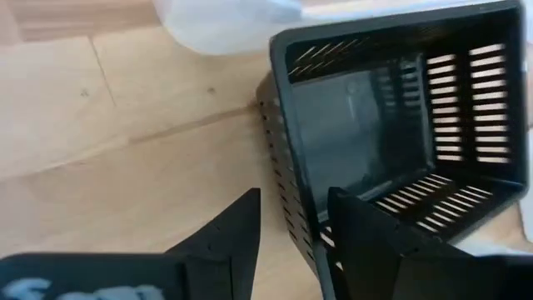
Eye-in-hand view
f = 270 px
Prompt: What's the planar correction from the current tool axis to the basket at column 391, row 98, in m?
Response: Right: 0.074 m, up: 0.026 m

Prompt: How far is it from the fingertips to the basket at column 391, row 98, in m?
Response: About 0.119 m

